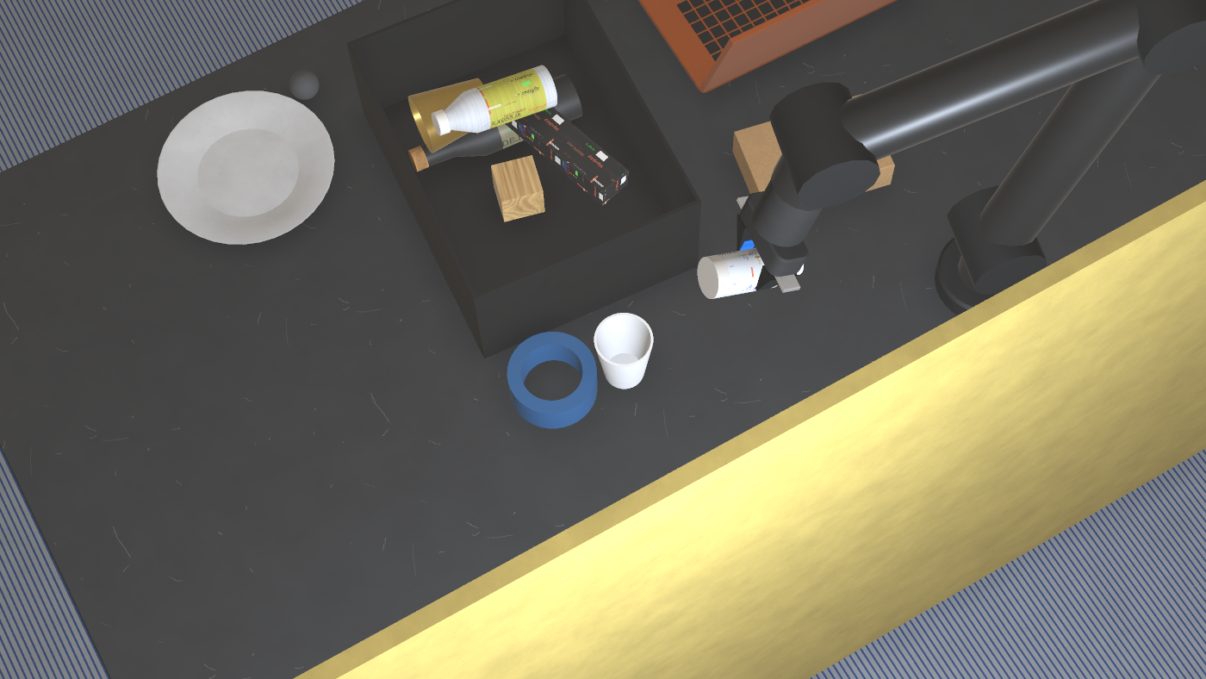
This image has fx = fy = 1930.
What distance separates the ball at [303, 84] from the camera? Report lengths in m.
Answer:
2.57 metres.
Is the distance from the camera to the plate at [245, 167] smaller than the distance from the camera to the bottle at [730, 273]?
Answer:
No.
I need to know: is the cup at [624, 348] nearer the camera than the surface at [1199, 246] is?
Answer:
No.
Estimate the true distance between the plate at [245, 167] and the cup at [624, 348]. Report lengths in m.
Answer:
0.57 metres.
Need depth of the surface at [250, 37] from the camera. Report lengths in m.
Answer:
3.45 metres.
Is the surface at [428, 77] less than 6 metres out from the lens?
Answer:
Yes.
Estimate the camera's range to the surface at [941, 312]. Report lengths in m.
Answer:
2.45 metres.
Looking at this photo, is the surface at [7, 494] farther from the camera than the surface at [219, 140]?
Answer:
Yes.
